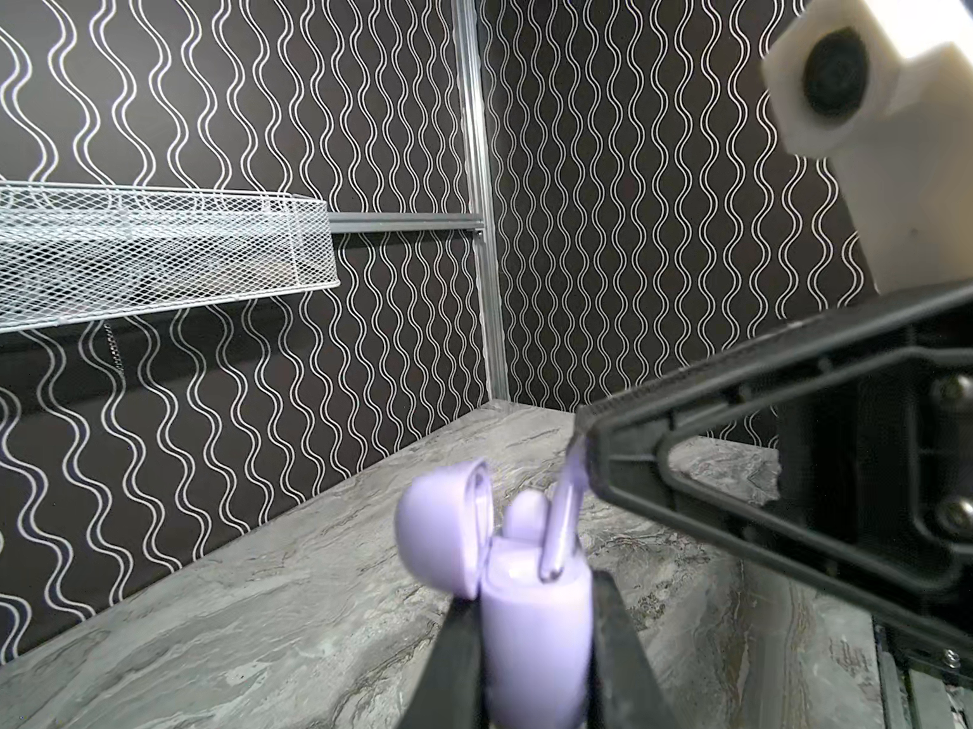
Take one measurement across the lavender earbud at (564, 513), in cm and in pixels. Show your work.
True size: about 2.7 cm
Edge pixels: (549, 581), (581, 439)
Apparent size = sqrt((581 - 549)^2 + (581 - 439)^2) = 146 px
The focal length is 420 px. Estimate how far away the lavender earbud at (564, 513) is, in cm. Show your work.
Depth = focal length * true size / apparent size = 420 * 2.7 / 146 = 7.8 cm
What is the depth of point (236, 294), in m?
0.48
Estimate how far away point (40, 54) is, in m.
0.44
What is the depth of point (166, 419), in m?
0.55
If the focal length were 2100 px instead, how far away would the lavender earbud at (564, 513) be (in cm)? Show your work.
Depth = focal length * true size / apparent size = 2100 * 2.7 / 146 = 38.8 cm
